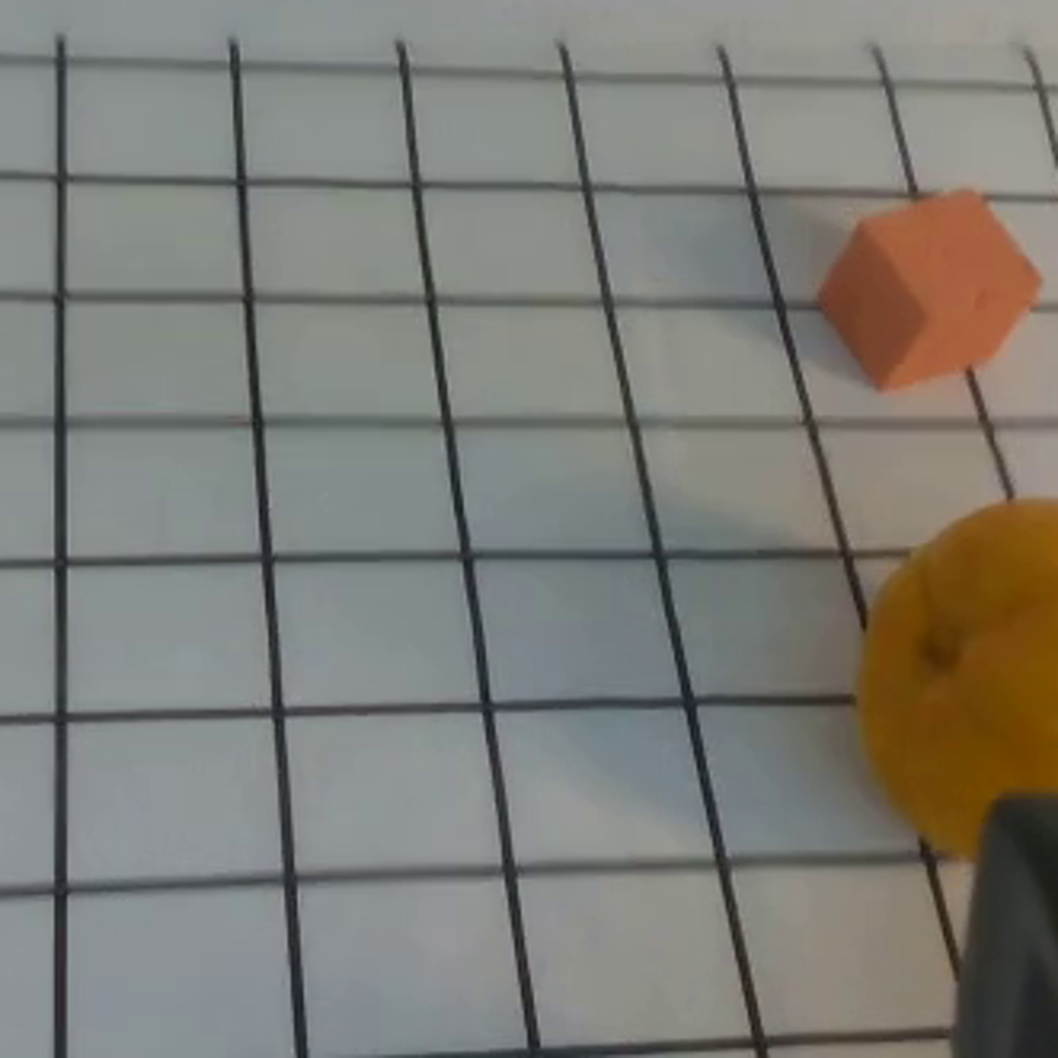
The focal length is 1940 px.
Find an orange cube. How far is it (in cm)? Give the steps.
Position in the image: (925, 282)
Endpoints: (844, 345), (1008, 228)
Span in pixels = √((1008 - 844)² + (345 - 228)²) = 201 px
Real span ≈ 5.4 cm
Depth = focal length · real span / span in pixels = 1940 · 5.4 / 201 = 52.1 cm
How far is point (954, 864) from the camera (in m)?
0.47
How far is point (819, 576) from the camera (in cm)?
50.8
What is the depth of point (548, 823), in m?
0.46
